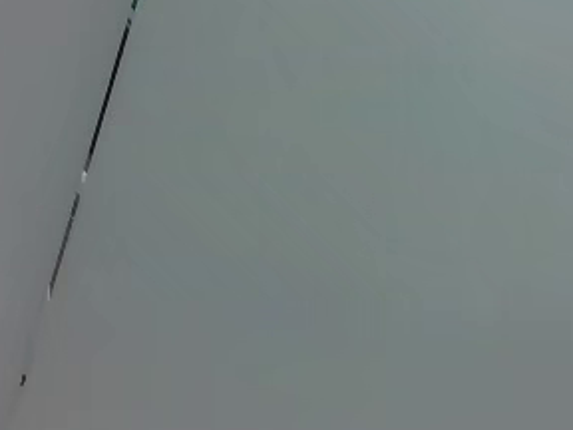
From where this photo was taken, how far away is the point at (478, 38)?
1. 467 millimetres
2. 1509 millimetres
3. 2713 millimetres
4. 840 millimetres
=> 4
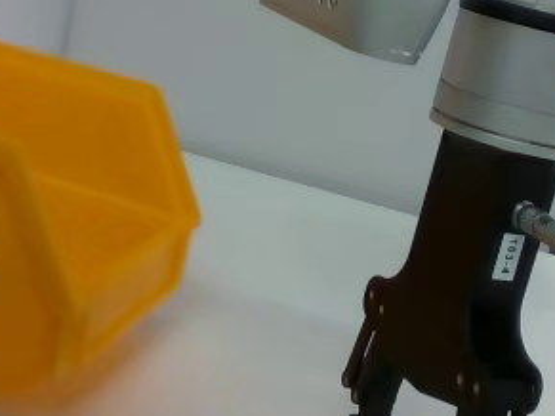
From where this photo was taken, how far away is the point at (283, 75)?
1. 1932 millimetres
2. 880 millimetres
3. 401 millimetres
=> 2
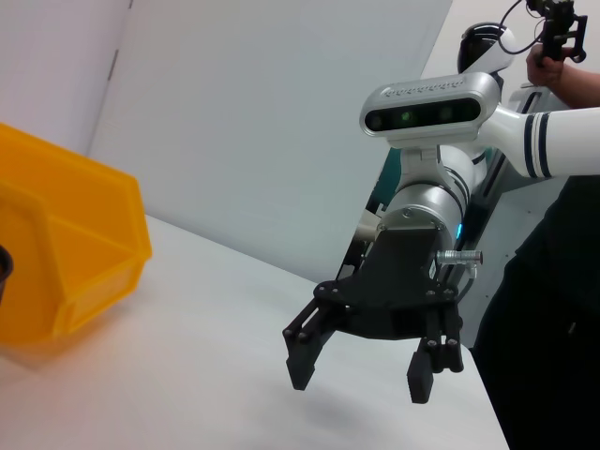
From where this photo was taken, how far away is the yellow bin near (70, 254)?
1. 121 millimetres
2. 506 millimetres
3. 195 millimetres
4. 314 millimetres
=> 2
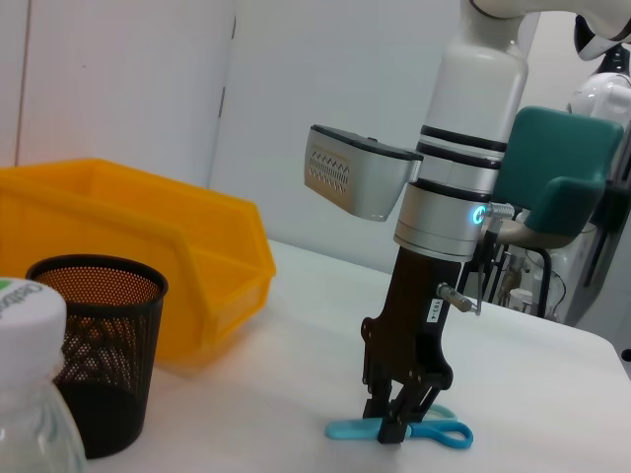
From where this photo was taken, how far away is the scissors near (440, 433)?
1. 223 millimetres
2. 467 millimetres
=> 2
